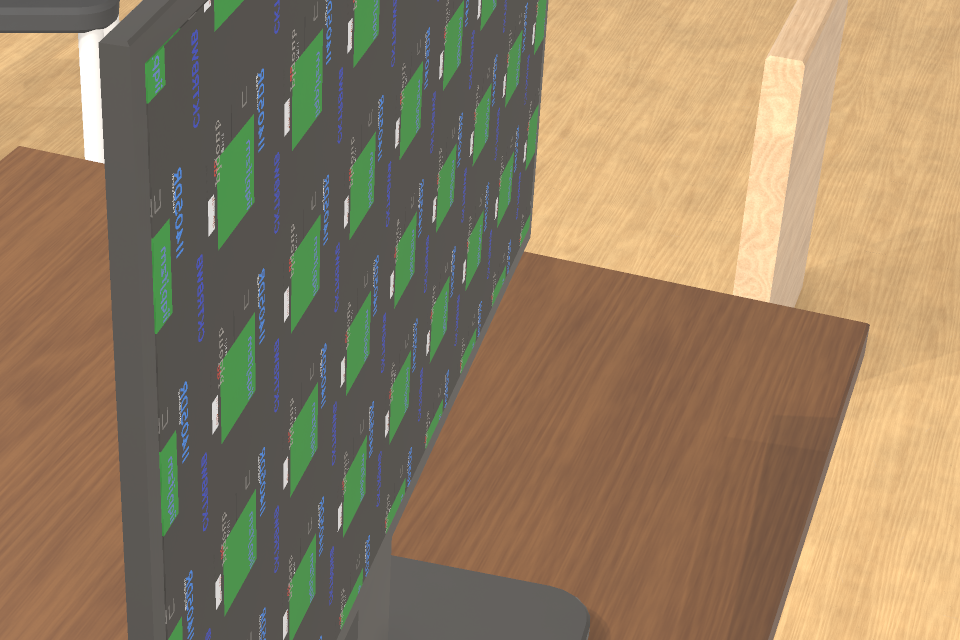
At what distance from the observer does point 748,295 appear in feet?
7.54

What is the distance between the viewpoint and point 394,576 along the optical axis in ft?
3.38

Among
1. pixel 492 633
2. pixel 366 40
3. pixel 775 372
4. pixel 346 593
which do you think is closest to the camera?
pixel 366 40

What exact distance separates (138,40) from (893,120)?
2.74 metres

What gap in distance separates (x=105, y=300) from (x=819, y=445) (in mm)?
458

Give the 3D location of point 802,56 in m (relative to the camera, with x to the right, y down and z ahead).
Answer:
(0.350, -0.286, 2.154)

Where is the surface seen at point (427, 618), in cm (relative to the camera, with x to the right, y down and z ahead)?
(-2.6, 15.0, 100.1)

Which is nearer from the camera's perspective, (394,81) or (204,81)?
(204,81)

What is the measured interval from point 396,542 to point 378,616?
13.7 centimetres

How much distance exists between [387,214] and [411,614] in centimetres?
30.1

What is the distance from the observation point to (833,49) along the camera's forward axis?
238.5cm

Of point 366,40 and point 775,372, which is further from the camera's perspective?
point 775,372

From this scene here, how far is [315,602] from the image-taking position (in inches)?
29.93

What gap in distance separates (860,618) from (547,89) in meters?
1.31

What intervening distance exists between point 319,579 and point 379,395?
8.7 cm

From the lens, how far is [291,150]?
0.63 m

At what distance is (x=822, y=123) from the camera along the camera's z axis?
2.44 metres

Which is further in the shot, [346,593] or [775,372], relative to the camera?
[775,372]

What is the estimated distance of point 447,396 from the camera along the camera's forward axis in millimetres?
958

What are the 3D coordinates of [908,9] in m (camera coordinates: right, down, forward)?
(0.758, -0.549, 3.512)

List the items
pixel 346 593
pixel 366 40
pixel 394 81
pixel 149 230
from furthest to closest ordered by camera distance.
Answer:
pixel 346 593 → pixel 394 81 → pixel 366 40 → pixel 149 230

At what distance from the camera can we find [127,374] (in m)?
0.53

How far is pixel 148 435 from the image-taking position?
538 mm
